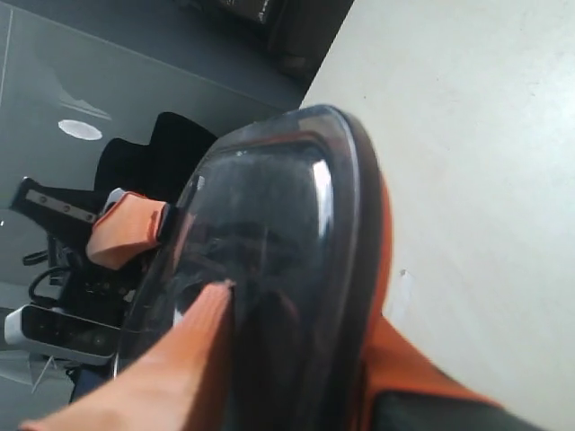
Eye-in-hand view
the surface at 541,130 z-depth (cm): 34
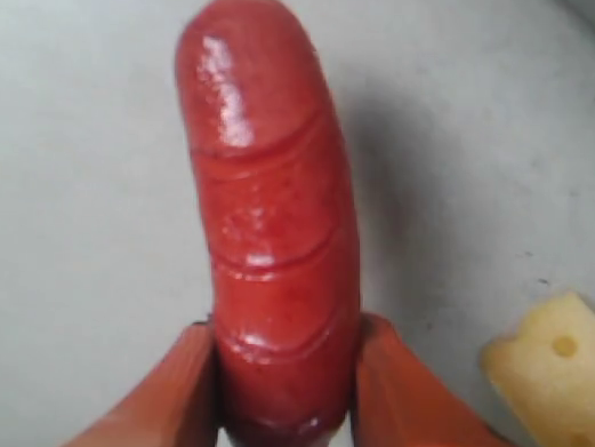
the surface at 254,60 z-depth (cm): 9
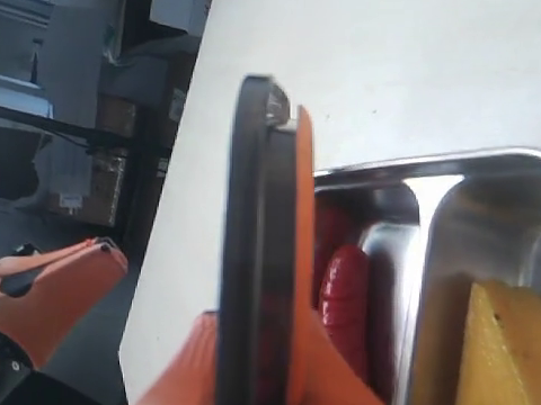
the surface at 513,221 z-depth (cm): 24
